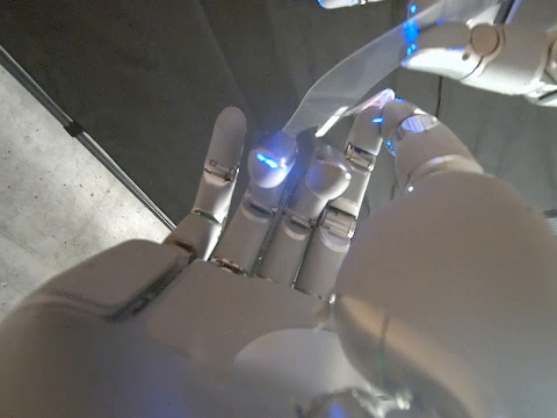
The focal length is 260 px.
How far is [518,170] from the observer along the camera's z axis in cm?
59.7

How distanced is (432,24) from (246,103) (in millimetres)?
453

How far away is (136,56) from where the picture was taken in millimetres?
479

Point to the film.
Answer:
(353,76)

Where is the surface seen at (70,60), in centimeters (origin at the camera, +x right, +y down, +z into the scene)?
(-37.2, -24.4, 49.6)

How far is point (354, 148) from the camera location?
0.120 meters

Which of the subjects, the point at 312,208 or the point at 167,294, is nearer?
the point at 167,294

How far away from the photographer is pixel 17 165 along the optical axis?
557 millimetres

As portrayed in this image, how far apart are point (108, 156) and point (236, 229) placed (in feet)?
2.193

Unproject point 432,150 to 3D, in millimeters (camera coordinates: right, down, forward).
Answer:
(51, -18, 83)

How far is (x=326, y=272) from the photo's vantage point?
0.111 m

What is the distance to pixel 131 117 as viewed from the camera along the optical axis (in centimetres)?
56.7

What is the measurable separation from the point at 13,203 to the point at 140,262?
67.0 cm

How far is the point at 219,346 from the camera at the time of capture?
0.190ft

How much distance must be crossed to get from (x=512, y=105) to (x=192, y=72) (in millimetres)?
626

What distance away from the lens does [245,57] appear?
0.464 metres

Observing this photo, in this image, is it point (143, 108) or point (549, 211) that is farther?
point (549, 211)

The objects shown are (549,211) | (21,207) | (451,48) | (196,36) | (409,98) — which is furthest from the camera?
(549,211)
